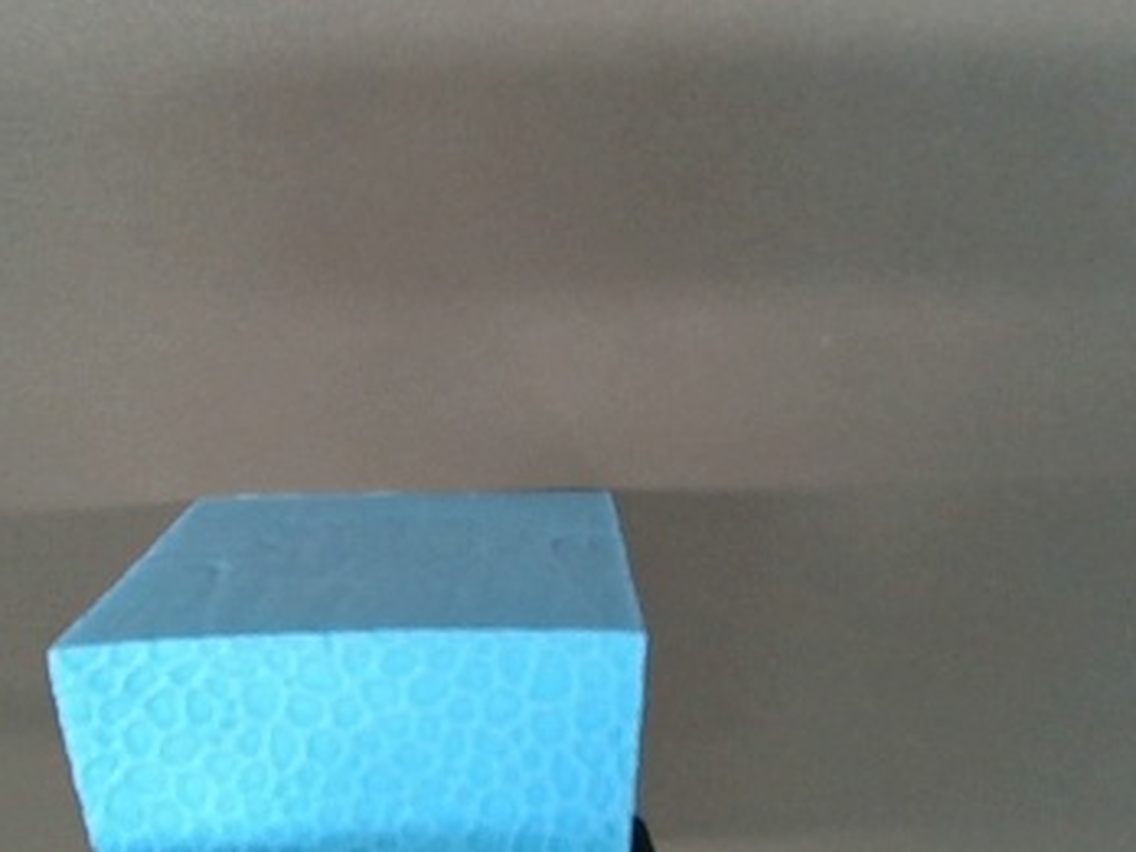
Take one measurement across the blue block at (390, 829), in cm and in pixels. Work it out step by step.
True size ≈ 5.7 cm
Edge pixels: (89, 829), (628, 829)
Size in pixels = 628 - 89 = 539 px
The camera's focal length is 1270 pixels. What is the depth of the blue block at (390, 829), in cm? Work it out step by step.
Depth = focal length × true size / size in pixels = 1270 × 5.7 / 539 = 13.4 cm
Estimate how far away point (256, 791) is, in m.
0.133
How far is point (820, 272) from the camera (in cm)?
17.4
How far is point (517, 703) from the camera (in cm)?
13.1
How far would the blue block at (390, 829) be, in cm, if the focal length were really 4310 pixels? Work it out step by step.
Depth = focal length × true size / size in pixels = 4310 × 5.7 / 539 = 45.6 cm
